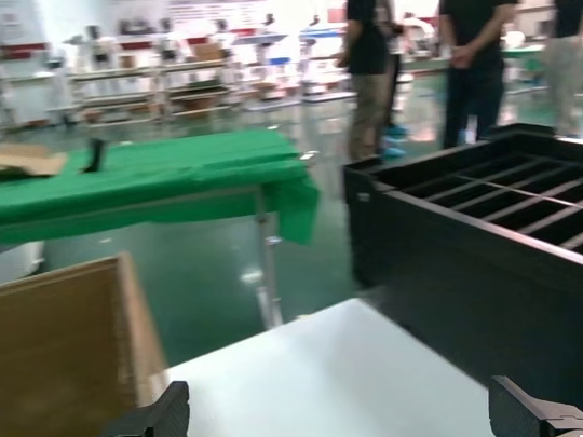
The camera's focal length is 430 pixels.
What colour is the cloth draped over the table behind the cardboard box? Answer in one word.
Green

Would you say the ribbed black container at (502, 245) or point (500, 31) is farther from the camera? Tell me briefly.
Comparing point (500, 31) and the ribbed black container at (502, 245), the more distant object is point (500, 31).

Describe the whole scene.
A gripper is over a white tabletop, with an open cardboard box on the left and a large black container with dividers on the right. Behind them is a table with a covering draped over it. Further back, several people stand in a bright, blurry room with shelves and workstations.

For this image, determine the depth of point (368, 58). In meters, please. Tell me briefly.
The distance between the lens and point (368, 58) is 2.52 m.

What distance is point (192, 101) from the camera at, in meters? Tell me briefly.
Point (192, 101) is at a depth of 6.34 m.

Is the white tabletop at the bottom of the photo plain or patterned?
Plain, with no pattern

